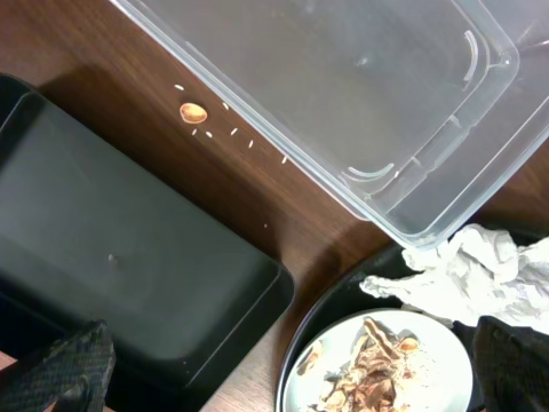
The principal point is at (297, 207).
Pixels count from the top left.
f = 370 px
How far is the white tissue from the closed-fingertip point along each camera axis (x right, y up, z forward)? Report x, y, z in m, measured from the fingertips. (0.170, -0.028, 0.223)
